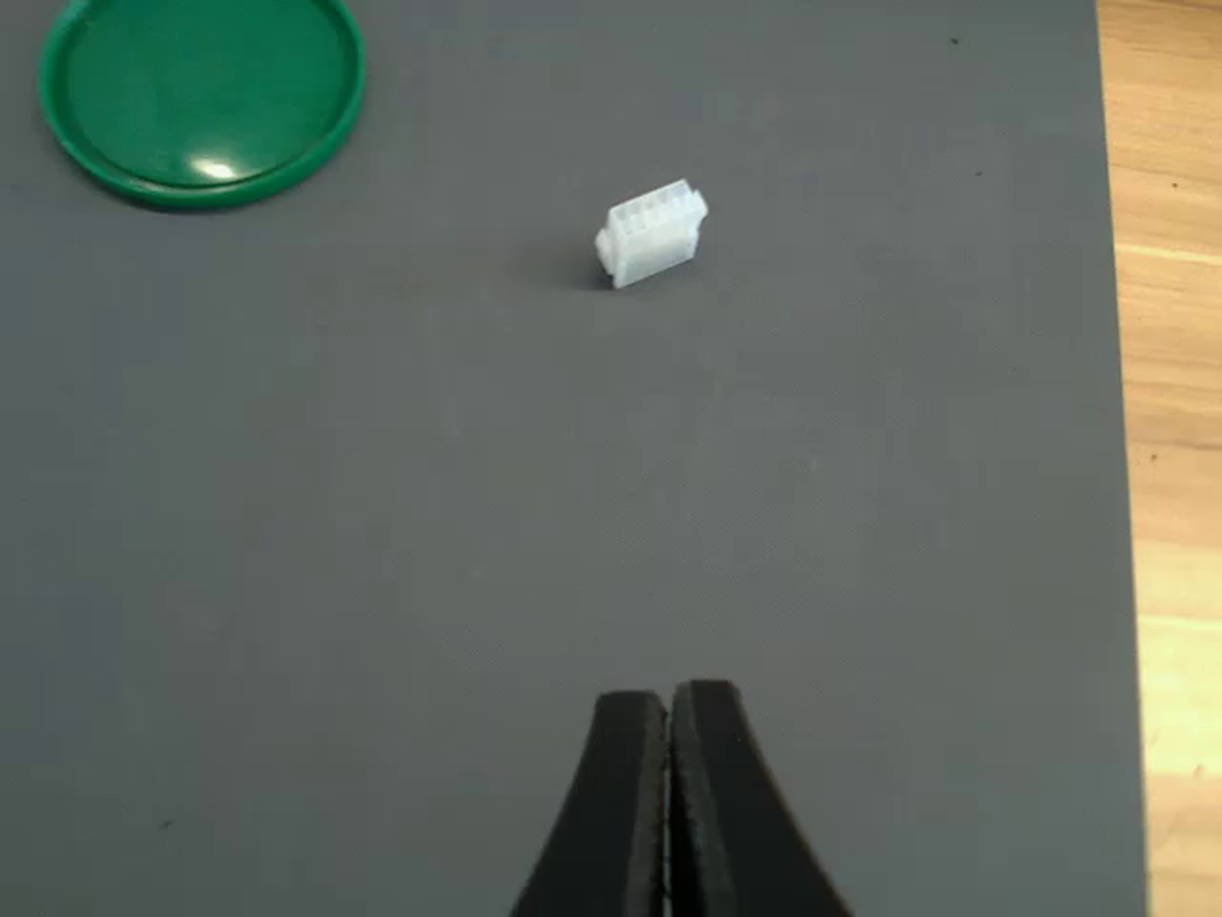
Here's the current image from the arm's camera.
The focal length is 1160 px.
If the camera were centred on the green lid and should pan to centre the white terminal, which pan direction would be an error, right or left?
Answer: left
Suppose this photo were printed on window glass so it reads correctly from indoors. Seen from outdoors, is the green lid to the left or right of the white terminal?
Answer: right
